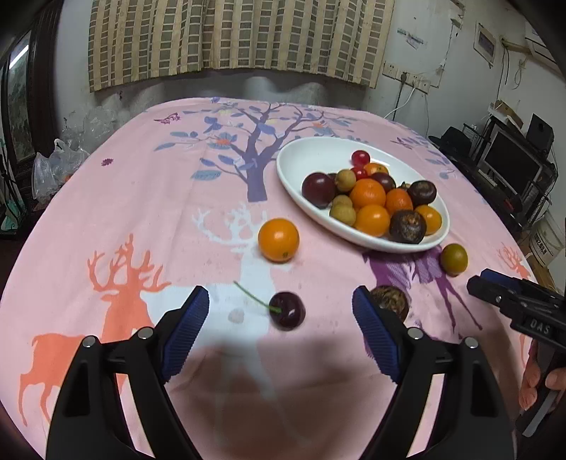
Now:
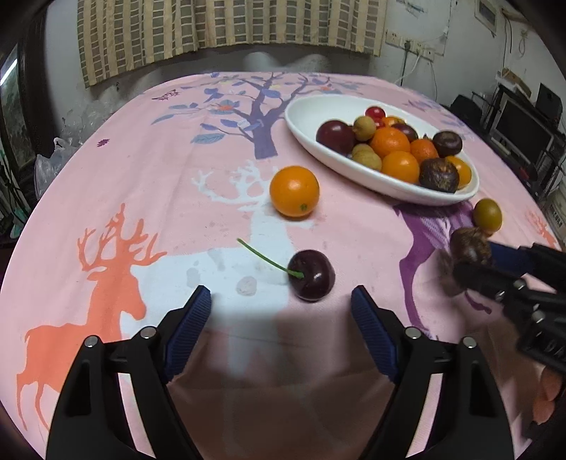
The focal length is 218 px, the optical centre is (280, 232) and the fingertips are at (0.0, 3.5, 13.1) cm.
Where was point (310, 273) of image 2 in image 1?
[286, 309]
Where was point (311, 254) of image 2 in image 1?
[287, 295]
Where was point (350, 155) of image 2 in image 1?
[330, 205]
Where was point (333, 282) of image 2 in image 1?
[303, 318]
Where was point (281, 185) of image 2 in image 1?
[267, 235]
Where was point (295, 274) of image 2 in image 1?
[275, 309]
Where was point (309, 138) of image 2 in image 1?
[294, 190]
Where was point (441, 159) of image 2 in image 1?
[412, 210]
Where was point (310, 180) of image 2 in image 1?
[292, 233]
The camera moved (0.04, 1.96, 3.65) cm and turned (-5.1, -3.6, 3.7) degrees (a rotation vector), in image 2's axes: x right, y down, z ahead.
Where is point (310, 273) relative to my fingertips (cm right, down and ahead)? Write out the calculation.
Match in image 1: (286, 309)
Lens distortion: too large to triangulate
Depth by eye ≈ 11.6 cm
Right of the camera = (x − centre x) × depth ÷ focal length = (310 − 280) × 11.6 ÷ 218 = 1.6 cm
Down from the camera = (y − centre y) × depth ÷ focal length = (273 − 232) × 11.6 ÷ 218 = 2.2 cm
Offset = (right, down, depth) − fingertips = (1.6, 2.2, 11.6) − (0.0, 3.5, 13.1) = (1.6, -1.3, -1.5) cm
Between the fingers? maybe
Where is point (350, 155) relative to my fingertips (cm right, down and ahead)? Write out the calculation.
Match in image 1: (330, 205)
Lens distortion: too large to triangulate
Depth by eye ≈ 19.9 cm
Right of the camera ≈ 7.0 cm
Down from the camera ≈ -7.6 cm
Offset = (right, down, depth) − fingertips = (7.0, -7.6, 19.9) − (0.0, 3.5, 13.1) = (7.0, -11.1, 6.8) cm
Between the fingers? no
